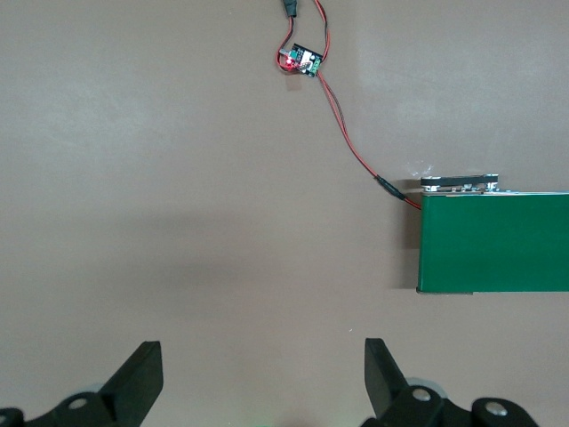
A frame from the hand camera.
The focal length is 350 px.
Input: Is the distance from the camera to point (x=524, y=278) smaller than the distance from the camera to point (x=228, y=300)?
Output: Yep
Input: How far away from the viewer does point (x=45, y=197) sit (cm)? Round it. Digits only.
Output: 60
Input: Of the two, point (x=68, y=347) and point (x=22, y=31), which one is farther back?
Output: point (x=68, y=347)
